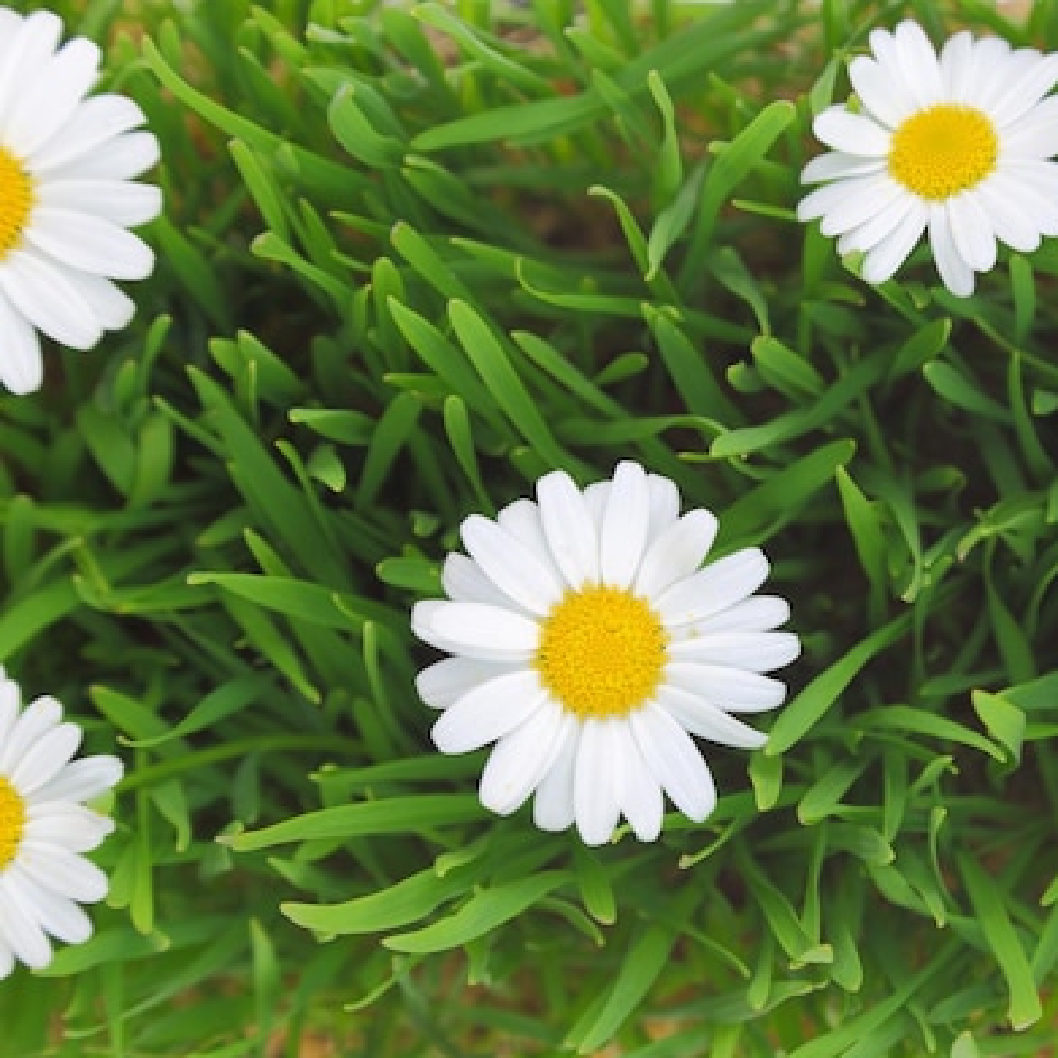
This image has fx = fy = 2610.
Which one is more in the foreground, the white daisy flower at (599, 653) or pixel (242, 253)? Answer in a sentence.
The white daisy flower at (599, 653) is in front.

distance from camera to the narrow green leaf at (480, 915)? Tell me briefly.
0.31 m.

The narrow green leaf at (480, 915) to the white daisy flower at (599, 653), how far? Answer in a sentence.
My estimate is 0.04 m.

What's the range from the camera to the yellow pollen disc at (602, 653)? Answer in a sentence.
It's roughly 0.30 m from the lens.

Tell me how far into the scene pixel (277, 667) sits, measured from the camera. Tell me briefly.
Around 0.34 m.

